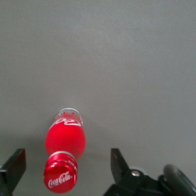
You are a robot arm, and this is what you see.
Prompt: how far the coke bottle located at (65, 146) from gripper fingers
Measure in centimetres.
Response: 0.7 cm

